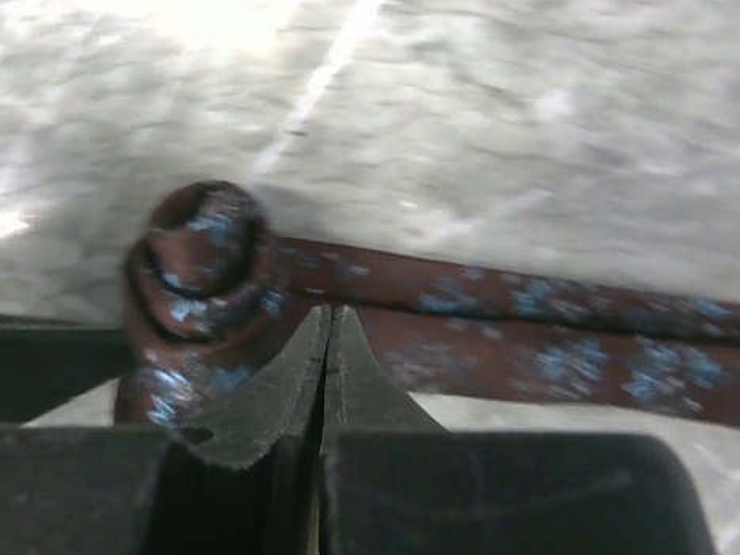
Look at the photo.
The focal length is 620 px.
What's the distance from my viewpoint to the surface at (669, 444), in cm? 23.9 centimetres.
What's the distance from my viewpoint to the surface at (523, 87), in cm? 20.3 centimetres.
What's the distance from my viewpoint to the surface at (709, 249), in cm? 21.8 centimetres.
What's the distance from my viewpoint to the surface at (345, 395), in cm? 9.1 centimetres.
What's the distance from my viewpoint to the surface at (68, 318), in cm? 22.8 centimetres.
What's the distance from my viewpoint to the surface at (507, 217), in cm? 21.6 centimetres.
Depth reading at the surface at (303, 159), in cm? 21.0 centimetres.
